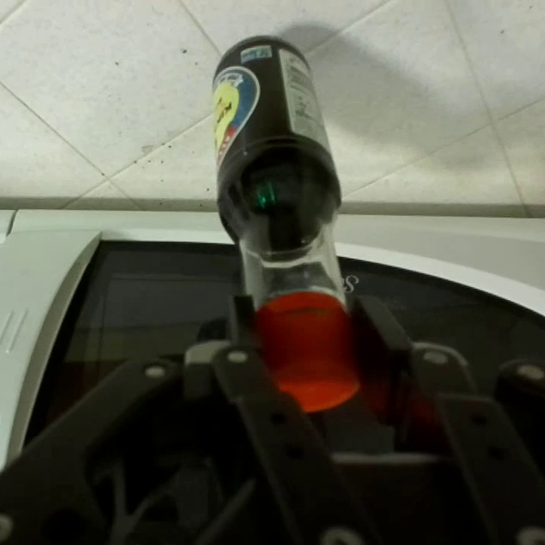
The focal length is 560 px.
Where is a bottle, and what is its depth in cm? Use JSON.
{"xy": [274, 161], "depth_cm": 20.0}
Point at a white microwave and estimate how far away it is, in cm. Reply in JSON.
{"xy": [11, 300], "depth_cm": 28.9}
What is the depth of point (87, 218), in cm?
35.7
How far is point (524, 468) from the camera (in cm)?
8.4
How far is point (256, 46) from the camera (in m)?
0.25
